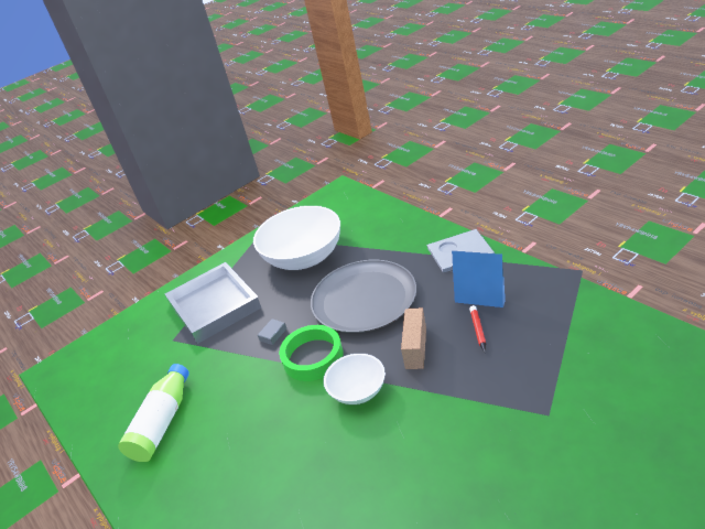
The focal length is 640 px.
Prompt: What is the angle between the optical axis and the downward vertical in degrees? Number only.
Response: 53

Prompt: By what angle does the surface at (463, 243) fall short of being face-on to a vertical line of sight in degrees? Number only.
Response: 1

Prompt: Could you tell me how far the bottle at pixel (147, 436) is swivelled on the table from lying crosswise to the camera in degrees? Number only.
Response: 77

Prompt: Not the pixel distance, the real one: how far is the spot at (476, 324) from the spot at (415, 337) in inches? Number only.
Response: 4

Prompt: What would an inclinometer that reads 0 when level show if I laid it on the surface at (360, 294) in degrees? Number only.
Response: 0

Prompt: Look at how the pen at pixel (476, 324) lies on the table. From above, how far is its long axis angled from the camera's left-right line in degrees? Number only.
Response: 88

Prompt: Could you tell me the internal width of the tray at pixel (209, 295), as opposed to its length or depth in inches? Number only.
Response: 4

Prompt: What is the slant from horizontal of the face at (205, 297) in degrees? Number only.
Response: 0

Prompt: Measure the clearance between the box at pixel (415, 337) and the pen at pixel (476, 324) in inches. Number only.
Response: 3

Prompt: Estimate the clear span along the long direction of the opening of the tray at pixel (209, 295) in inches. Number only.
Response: 5

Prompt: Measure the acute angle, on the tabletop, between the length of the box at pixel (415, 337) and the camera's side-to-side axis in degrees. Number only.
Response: 82

